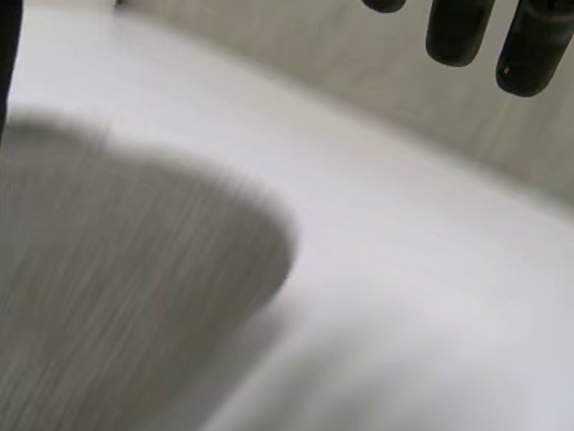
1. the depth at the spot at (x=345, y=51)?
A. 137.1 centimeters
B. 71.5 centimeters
B
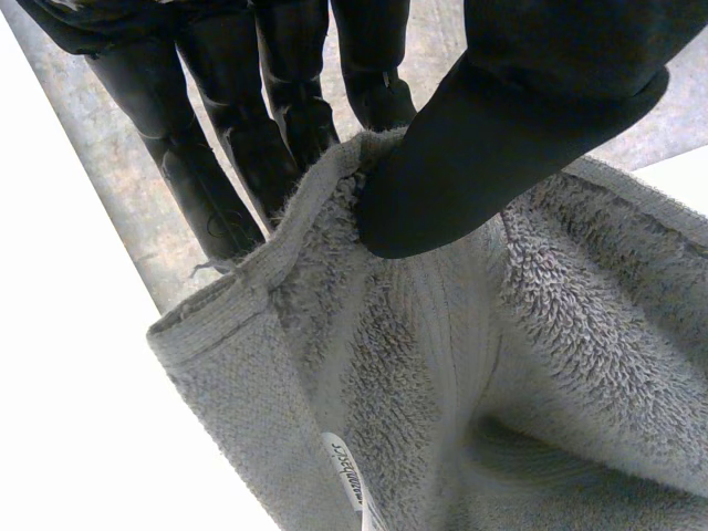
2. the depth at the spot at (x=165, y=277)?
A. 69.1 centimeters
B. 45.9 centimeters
A
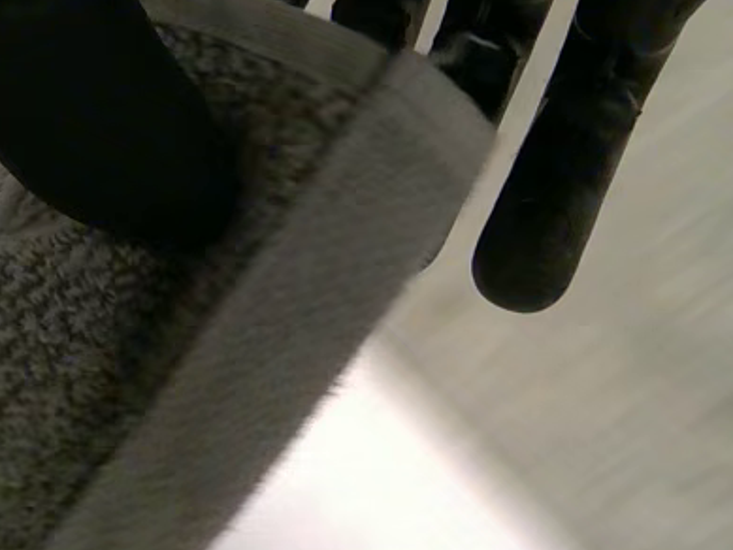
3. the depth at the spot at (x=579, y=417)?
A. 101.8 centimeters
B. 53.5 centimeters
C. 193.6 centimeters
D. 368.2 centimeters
B
